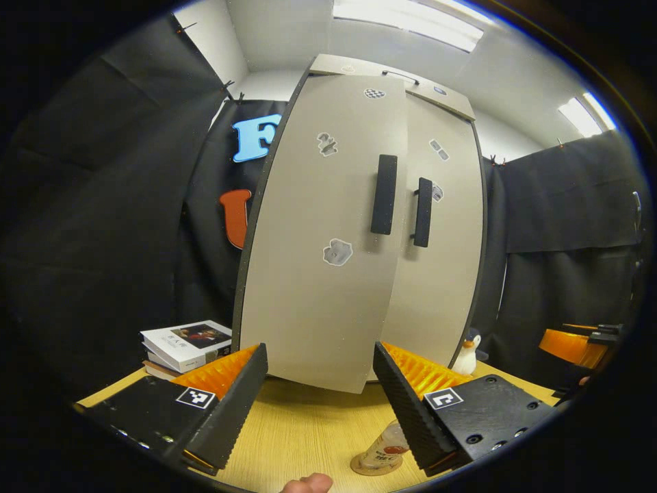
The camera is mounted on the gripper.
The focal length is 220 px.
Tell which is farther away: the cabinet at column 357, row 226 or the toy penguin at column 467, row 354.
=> The toy penguin.
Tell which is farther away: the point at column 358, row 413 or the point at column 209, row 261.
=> The point at column 209, row 261.
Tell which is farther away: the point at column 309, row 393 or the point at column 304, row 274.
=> The point at column 309, row 393.
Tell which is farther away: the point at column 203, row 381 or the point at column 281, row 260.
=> The point at column 281, row 260.
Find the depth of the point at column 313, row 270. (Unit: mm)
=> 341 millimeters.
